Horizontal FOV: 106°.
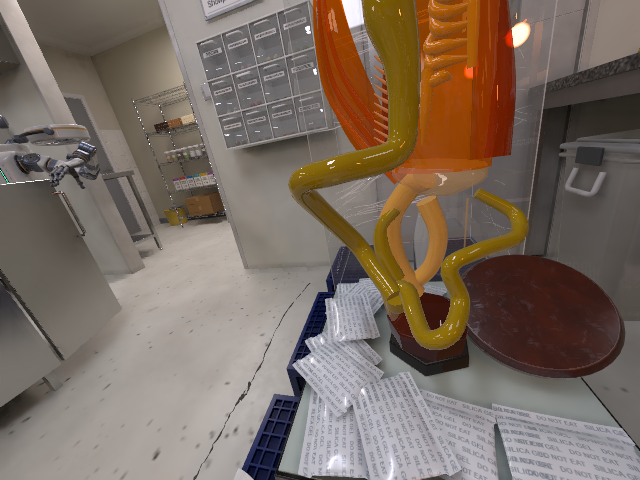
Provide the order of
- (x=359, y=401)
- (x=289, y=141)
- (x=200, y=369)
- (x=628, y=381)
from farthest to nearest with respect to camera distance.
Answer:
1. (x=289, y=141)
2. (x=200, y=369)
3. (x=628, y=381)
4. (x=359, y=401)

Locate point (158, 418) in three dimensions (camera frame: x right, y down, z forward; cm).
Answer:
(-56.2, 62.1, 84.0)

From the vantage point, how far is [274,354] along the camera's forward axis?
1019 mm

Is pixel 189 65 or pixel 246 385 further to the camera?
pixel 189 65

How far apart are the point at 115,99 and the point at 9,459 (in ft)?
15.189

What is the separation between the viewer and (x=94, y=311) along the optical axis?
1239 millimetres

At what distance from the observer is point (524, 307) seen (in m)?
0.441

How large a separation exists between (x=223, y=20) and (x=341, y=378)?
5.662 feet

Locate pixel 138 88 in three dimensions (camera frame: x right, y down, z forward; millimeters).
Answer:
(-2678, -2235, 3563)

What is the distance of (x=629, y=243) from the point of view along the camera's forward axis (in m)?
0.766

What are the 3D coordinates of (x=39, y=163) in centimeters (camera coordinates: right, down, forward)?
(-159.0, -43.4, 136.9)

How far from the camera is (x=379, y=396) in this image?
0.412 metres

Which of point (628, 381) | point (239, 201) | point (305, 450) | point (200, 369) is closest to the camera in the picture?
point (305, 450)

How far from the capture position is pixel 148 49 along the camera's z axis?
3312mm

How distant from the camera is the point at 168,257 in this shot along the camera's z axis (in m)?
2.504

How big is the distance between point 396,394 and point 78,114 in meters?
5.009

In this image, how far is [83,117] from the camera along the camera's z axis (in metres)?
3.425

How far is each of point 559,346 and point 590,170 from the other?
2.724 feet

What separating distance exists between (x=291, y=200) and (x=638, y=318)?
5.212ft

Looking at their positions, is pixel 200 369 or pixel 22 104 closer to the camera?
pixel 200 369

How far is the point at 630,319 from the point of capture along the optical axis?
0.863m

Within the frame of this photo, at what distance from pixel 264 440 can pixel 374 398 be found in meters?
0.263

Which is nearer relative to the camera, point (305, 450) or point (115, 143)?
point (305, 450)
